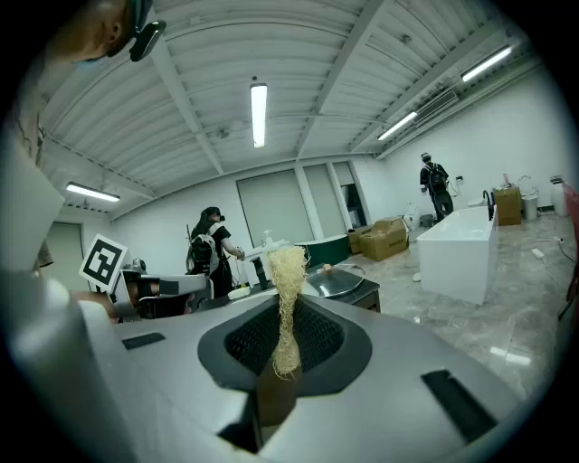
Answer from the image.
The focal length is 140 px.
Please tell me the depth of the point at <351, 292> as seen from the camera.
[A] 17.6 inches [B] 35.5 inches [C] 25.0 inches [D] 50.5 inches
[A] 17.6 inches

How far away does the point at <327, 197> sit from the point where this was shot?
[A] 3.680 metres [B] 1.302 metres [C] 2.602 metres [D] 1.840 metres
[A] 3.680 metres

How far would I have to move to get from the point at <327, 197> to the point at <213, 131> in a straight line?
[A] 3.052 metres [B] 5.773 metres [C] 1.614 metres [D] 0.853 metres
[A] 3.052 metres

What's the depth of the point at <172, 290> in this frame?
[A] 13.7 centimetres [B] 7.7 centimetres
[A] 13.7 centimetres

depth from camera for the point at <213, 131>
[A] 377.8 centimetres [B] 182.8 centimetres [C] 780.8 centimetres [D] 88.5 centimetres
[B] 182.8 centimetres

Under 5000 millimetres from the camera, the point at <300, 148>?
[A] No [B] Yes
[B] Yes

